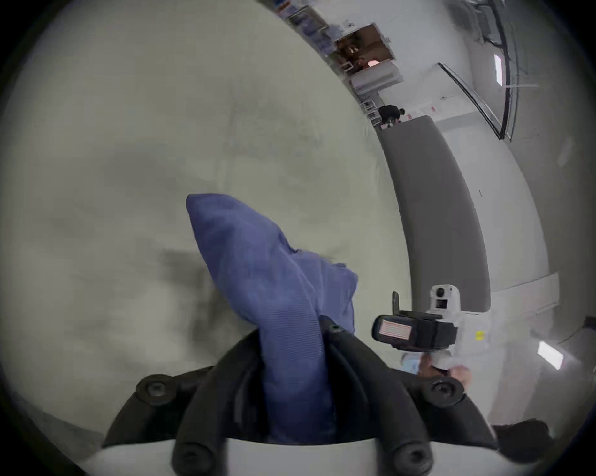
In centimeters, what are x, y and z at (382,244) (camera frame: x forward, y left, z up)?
(59.8, -30.0, -2.2)

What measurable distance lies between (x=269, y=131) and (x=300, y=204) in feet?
0.425

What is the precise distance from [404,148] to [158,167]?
151.3cm

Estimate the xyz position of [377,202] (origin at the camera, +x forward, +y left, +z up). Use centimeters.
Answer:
(64.5, -30.3, 13.7)

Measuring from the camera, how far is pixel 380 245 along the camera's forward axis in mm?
578

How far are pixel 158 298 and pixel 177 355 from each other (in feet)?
0.170

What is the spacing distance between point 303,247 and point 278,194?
85mm

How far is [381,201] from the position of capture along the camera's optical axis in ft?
2.317

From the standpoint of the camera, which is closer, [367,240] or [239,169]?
[239,169]

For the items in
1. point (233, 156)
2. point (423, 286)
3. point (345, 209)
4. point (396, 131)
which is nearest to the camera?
point (233, 156)

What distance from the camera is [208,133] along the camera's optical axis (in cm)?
17.4

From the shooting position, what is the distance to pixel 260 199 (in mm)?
222

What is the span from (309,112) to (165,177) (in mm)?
383

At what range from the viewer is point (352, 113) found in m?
0.725

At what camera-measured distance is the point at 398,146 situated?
1169 millimetres

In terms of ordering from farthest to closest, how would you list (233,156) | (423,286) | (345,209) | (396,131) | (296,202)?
(396,131) → (423,286) → (345,209) → (296,202) → (233,156)

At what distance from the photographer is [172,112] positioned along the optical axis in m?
0.137

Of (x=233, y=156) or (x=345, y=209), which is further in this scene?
(x=345, y=209)

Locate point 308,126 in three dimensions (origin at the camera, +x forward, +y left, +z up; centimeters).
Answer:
(35.3, -2.2, 24.7)

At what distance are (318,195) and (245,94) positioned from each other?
8.75 inches

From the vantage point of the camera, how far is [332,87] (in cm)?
61.6

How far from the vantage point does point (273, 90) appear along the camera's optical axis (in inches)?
11.11

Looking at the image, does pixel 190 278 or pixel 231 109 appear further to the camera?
pixel 231 109
